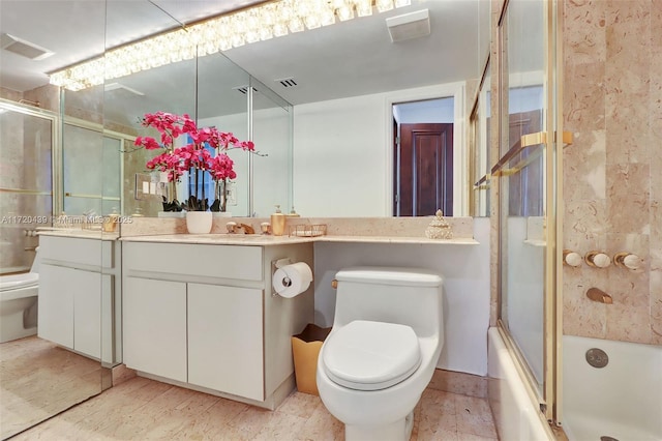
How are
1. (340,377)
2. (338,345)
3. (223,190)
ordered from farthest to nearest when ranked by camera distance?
1. (223,190)
2. (338,345)
3. (340,377)

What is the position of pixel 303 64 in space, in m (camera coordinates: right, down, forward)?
(-0.17, -0.97, 1.82)

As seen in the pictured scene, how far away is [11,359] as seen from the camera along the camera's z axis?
1.31 m

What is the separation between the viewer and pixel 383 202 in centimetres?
165

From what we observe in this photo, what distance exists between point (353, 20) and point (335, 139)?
0.67 m

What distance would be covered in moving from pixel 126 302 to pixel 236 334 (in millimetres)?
721

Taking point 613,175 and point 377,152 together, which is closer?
point 613,175

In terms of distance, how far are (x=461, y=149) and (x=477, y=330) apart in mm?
933

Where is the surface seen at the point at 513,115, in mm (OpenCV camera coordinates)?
(702, -404, 1119)

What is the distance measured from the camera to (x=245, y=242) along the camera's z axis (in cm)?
129

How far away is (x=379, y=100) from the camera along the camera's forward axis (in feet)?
5.47

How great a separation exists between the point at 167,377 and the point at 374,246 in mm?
1254

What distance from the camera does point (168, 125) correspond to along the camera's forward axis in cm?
187

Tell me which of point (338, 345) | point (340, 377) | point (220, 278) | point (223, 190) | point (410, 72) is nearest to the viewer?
point (340, 377)

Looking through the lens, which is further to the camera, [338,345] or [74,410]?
[74,410]

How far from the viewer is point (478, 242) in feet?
4.49

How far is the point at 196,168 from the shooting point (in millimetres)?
1937

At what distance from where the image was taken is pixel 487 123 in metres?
1.42

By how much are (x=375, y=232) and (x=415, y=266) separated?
280 millimetres

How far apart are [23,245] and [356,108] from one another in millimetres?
1785

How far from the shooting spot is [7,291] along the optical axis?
1.31 metres

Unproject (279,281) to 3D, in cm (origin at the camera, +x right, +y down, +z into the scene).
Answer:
(-23, 27, 131)

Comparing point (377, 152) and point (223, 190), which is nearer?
point (377, 152)
